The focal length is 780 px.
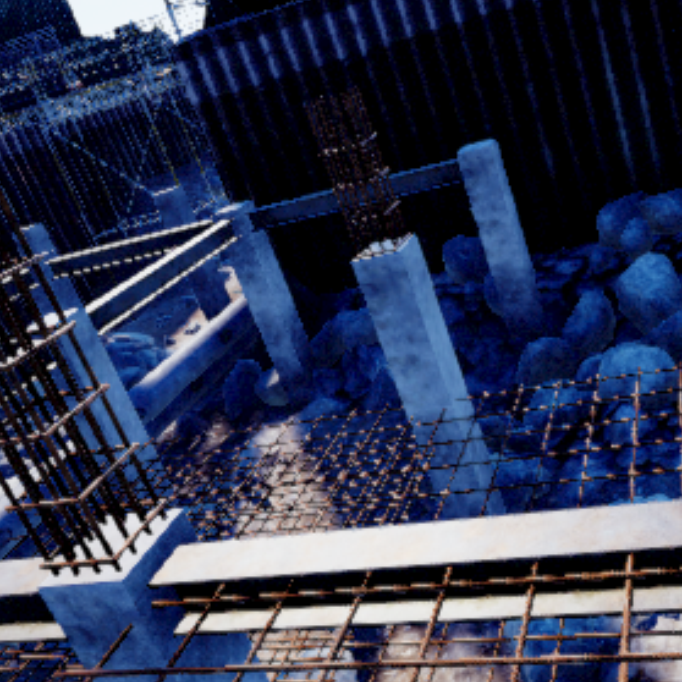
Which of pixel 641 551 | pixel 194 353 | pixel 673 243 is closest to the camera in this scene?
pixel 641 551

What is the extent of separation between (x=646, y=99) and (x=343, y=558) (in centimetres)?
1229

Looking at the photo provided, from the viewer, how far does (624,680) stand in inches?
119

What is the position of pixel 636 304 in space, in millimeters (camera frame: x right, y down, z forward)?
(4952, -620, 12385)

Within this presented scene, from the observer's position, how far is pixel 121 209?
32690mm

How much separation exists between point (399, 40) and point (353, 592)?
42.9ft

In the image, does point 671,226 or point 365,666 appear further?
point 671,226

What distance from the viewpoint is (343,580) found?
435cm

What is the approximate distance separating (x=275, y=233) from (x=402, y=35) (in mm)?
5301

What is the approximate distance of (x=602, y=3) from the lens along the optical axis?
13191mm

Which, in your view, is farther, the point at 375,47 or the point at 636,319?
the point at 375,47

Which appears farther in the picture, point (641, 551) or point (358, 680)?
point (358, 680)

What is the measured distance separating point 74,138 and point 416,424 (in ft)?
85.5

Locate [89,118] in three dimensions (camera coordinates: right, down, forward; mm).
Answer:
(-9492, -8763, 31883)

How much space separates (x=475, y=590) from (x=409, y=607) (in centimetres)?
38

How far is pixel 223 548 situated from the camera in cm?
472

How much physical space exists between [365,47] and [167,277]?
5966mm

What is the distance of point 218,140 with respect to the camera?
17.4 m

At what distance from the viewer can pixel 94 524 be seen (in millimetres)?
4515

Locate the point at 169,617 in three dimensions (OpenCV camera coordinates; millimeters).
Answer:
(-928, 1562, 4802)

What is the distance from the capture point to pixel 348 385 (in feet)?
52.4

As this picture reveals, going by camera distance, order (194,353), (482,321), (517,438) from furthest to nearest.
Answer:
1. (194,353)
2. (482,321)
3. (517,438)

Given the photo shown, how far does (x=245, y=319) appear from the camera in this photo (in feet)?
60.0
